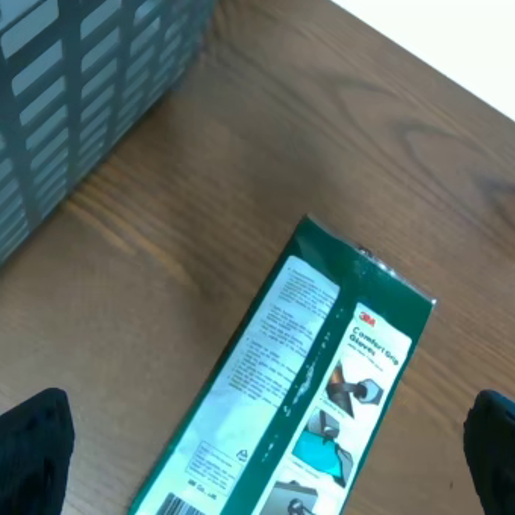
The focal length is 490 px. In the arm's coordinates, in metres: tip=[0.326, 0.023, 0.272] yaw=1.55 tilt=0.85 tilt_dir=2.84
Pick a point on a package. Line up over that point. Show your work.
Package: at (267, 452)
Where the gripper would land: (141, 419)
Gap right in the image ≈ 0.089 m
Gap up in the image ≈ -0.021 m
Image right, in the arm's axes = (cos(yaw), sin(yaw)) = (cos(1.55), sin(1.55)) = (0.021, 1.000)
Image up, in the arm's axes = (-sin(yaw), cos(yaw)) = (-1.000, 0.021)
Move = gap right × image right + gap up × image up = 0.089 × (0.021, 1.000) + (-0.021) × (-1.000, 0.021) = (0.023, 0.089) m
New position = tip + move = (0.326, 0.023) + (0.023, 0.089) = (0.349, 0.112) m
Distance to move = √(0.023² + 0.089²) = 0.092 m
Lined up before moving (within 0.02 m)? 0.092 ≥ 0.02, so no
